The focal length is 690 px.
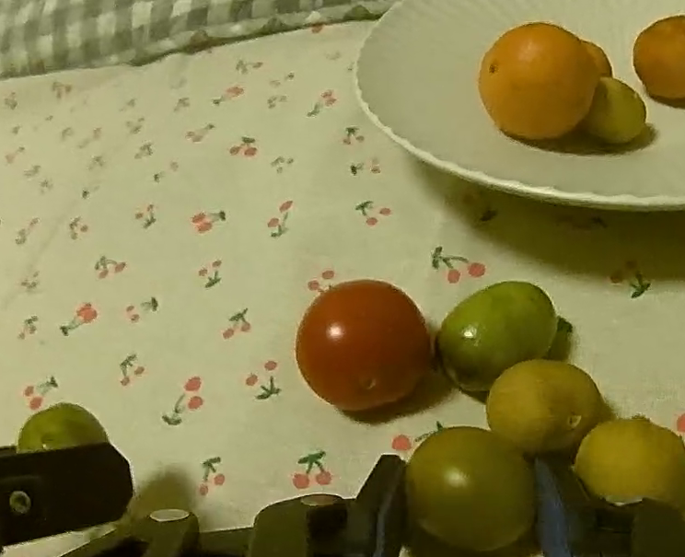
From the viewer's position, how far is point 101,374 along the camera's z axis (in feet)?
0.781

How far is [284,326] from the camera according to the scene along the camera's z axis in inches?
8.82

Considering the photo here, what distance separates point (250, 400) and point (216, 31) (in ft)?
0.879

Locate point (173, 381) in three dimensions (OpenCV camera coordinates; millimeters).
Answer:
(-57, 34, 225)

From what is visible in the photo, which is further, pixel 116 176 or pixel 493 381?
pixel 116 176

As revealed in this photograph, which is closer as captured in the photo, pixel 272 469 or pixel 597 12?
pixel 272 469

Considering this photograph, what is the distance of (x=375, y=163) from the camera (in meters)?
0.270

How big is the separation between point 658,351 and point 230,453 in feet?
0.414

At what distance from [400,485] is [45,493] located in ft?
0.237

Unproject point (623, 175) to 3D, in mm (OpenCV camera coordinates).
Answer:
(89, -34, 206)

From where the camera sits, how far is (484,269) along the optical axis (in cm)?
21.9

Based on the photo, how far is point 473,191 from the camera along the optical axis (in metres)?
0.242

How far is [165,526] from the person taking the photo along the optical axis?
9.2 centimetres

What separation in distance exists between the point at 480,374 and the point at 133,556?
0.113 metres

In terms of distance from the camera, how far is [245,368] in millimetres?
218

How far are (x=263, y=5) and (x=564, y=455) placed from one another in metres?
0.321

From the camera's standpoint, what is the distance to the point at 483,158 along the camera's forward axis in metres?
0.212

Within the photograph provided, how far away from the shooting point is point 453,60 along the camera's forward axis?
277 mm

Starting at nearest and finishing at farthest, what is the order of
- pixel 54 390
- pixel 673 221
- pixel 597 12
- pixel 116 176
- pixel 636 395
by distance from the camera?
1. pixel 636 395
2. pixel 673 221
3. pixel 54 390
4. pixel 597 12
5. pixel 116 176

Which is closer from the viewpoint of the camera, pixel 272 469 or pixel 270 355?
pixel 272 469

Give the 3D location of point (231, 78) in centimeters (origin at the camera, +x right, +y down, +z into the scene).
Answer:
(-6.6, -11.3, 37.9)

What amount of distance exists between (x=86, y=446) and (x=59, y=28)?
0.393m

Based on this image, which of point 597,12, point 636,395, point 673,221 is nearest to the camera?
point 636,395
